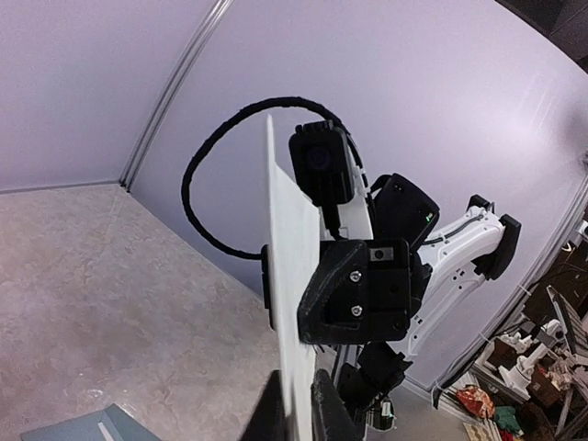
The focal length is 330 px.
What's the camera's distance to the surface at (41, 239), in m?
0.440 metres.
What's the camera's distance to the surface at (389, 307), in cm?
19.8 centimetres.
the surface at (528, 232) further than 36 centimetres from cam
Yes.
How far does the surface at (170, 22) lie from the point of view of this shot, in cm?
62.9 centimetres.
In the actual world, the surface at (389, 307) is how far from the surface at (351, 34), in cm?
68.3 centimetres.
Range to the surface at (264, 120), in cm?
74.5 centimetres.
